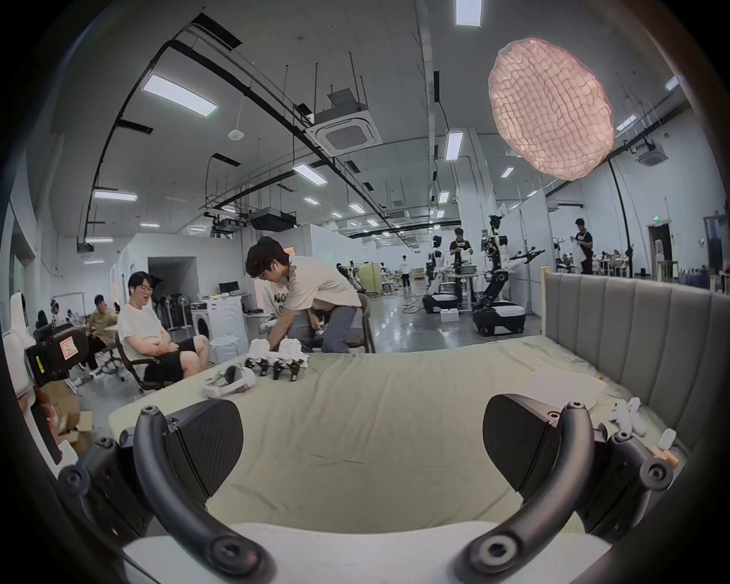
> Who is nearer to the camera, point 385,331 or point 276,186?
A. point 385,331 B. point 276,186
A
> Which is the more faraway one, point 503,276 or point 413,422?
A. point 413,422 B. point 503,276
B
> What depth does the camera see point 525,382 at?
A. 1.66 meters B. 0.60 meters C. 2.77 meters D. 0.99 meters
B
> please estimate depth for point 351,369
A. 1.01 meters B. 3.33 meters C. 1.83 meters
A
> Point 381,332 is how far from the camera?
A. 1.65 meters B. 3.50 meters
B
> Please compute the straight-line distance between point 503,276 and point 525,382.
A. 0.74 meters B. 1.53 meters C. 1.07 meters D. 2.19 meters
D
